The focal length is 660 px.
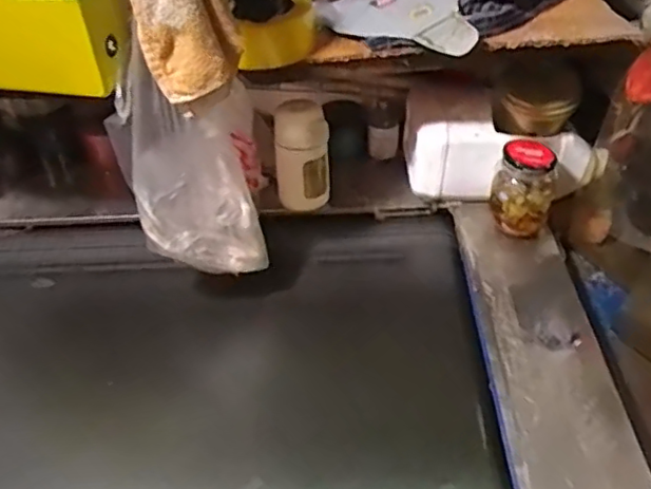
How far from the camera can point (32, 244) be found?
987mm

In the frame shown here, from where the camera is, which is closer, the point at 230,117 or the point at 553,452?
the point at 553,452

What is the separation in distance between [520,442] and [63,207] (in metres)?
0.729

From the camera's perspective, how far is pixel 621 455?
64.4 centimetres

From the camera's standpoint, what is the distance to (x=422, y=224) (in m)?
0.958

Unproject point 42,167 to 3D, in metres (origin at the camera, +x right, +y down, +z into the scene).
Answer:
(-0.457, -0.126, 1.089)

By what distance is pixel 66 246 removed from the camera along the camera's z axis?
0.970 metres

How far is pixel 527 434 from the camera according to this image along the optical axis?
0.673 meters

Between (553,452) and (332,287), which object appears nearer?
(553,452)

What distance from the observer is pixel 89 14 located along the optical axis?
0.723 meters

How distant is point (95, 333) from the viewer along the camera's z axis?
93.6 centimetres

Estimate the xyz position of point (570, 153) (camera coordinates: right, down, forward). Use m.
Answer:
(0.343, -0.127, 0.894)

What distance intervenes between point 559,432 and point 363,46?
18.84 inches

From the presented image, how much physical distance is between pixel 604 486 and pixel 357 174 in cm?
61.1

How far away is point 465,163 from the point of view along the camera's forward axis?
916 millimetres

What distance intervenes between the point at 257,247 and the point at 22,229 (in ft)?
1.341

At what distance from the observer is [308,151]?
90.2cm

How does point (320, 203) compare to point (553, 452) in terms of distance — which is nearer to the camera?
point (553, 452)

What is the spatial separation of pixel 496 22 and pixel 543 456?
1.606ft

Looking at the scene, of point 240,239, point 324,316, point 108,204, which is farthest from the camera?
point 108,204

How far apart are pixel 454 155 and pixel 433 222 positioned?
0.105m

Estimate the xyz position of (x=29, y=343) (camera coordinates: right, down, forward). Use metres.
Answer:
(-0.415, 0.137, 0.964)

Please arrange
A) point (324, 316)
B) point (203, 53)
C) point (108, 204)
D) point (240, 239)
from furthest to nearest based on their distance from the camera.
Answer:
point (108, 204) > point (324, 316) > point (240, 239) > point (203, 53)
